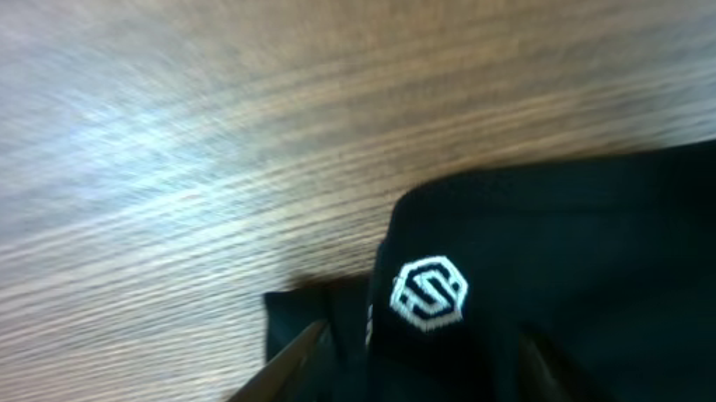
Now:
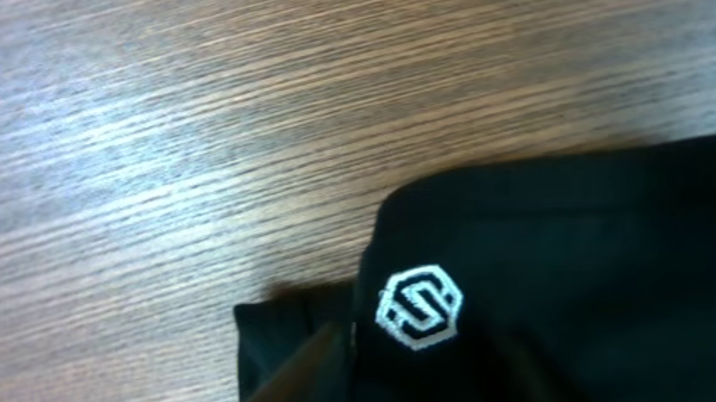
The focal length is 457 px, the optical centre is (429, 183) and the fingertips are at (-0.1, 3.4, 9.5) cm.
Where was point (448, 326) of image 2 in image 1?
[454, 311]
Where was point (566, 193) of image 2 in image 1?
[566, 196]
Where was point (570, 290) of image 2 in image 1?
[570, 284]
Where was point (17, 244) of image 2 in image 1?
[72, 236]
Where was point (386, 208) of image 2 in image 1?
[399, 208]
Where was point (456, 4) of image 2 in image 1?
[466, 23]
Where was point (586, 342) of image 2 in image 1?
[584, 333]
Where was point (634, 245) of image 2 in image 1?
[630, 243]
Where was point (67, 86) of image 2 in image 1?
[119, 95]
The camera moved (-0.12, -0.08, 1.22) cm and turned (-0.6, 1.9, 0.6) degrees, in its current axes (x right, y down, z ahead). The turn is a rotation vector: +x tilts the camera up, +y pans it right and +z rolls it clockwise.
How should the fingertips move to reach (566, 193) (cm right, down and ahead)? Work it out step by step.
Same point in image 1: (566, 196)
Lens distortion: small
Corrected for the turn = (566, 196) rotated by (0.6, -1.9, -0.6) degrees = (550, 190)
Parallax in x = 550 - 566 = -16 px
Pixels from centre = 550 - 429 = 121 px
Depth = (focal length * move right - pixels from centre * move ahead) / parallax = (457 * (-0.12) - 121 * 1.22) / (-16) = (-54.84 - 147.62) / (-16) = -202.46 / (-16) = 12.7 cm
Right of the camera = (x - centre x) * depth / focal length = (566 - 429) * 12.7 / 457 = 3.8 cm
Down from the camera = (y - centre y) * depth / focal length = (193 - 183) * 12.7 / 457 = 0.3 cm
From the fingertips = (right, down, depth) - fingertips = (3.8, 0.3, 12.7) - (-0.1, 3.4, 9.5) = (3.9, -3.1, 3.2) cm
Between the fingers? no
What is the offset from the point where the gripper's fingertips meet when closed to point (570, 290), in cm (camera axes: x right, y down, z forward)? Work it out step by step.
Same point in image 1: (570, 284)
Lens distortion: small
Corrected for the turn = (570, 284) rotated by (0.6, -1.9, -0.6) degrees = (554, 277)
Parallax in x = 554 - 570 = -16 px
Pixels from centre = 554 - 429 = 125 px
Depth = (focal length * move right - pixels from centre * move ahead) / parallax = (457 * (-0.12) - 125 * 1.22) / (-16) = (-54.84 - 152.5) / (-16) = -207.34 / (-16) = 13.0 cm
Right of the camera = (x - centre x) * depth / focal length = (570 - 429) * 13.0 / 457 = 4.0 cm
Down from the camera = (y - centre y) * depth / focal length = (290 - 183) * 13.0 / 457 = 3.0 cm
From the fingertips = (right, down, depth) - fingertips = (4.0, 3.0, 13.0) - (-0.1, 3.4, 9.5) = (4.1, -0.4, 3.5) cm
Between the fingers? no
